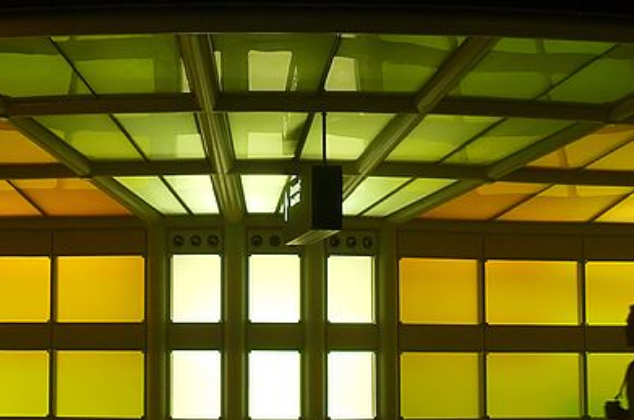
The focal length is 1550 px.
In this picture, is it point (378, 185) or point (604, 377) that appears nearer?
point (378, 185)

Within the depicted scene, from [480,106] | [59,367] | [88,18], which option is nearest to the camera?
[88,18]

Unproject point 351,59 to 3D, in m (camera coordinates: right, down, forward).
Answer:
(0.23, -1.00, 10.28)

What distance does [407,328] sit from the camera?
1743 cm

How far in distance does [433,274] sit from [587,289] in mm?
1846

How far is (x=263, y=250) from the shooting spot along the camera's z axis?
16946mm

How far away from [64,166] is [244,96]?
4386 millimetres

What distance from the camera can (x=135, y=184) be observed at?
48.7ft

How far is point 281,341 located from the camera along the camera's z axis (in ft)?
55.2

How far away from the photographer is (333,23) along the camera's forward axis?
9210 mm

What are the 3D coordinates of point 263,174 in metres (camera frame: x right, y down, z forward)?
(-0.48, -0.32, 14.02)

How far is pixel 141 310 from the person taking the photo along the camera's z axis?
17.6 meters

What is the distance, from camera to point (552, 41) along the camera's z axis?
941 cm

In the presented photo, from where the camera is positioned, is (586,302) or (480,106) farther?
(586,302)

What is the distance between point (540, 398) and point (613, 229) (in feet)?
6.97

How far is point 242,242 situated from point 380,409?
7.82 feet

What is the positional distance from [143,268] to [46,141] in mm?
4970

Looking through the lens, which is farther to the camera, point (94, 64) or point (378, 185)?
point (378, 185)

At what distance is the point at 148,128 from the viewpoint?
12398 millimetres

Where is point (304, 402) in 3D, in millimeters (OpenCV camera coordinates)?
(-140, 2086, 16792)

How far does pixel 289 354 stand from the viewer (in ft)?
55.4

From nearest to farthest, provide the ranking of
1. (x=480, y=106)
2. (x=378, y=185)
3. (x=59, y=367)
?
(x=480, y=106) → (x=378, y=185) → (x=59, y=367)

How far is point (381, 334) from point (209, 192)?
9.98ft
